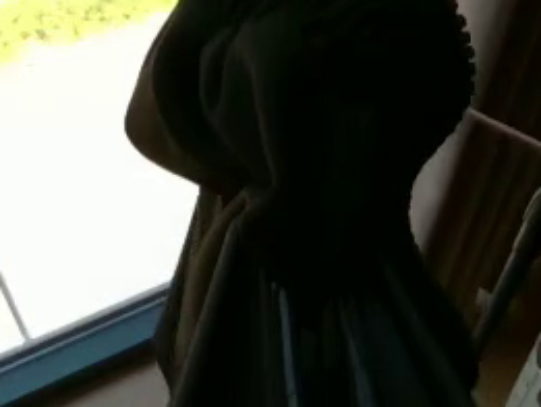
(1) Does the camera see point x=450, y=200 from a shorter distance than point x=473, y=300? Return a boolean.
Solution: true
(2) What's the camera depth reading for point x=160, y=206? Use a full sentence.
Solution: In camera coordinates, point x=160, y=206 has a depth of 124 cm.
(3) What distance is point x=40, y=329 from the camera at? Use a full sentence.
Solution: The z-distance from the camera to point x=40, y=329 is 130 cm.
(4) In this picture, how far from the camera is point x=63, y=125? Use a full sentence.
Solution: The z-distance from the camera to point x=63, y=125 is 100 cm.
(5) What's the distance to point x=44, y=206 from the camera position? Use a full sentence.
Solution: The range from the camera to point x=44, y=206 is 109 cm.
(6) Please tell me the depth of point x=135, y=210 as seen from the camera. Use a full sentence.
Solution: Point x=135, y=210 appears at a camera distance of 121 cm.
